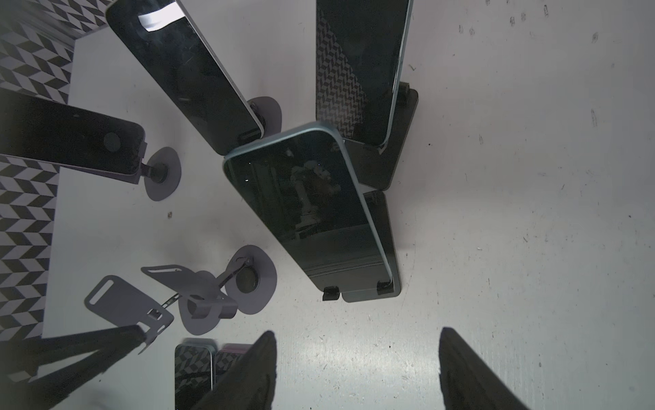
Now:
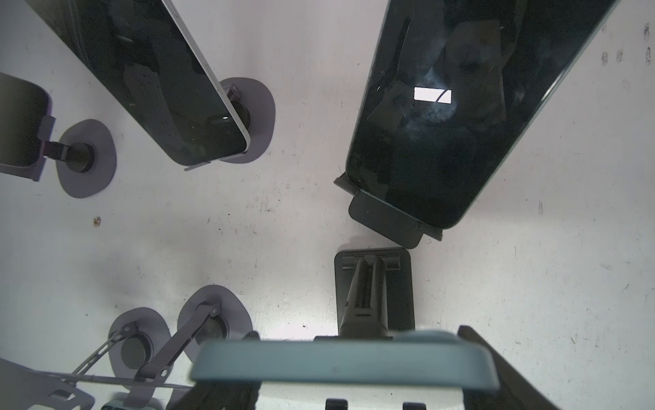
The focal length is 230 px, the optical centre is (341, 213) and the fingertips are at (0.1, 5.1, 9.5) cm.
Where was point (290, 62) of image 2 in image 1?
[289, 79]
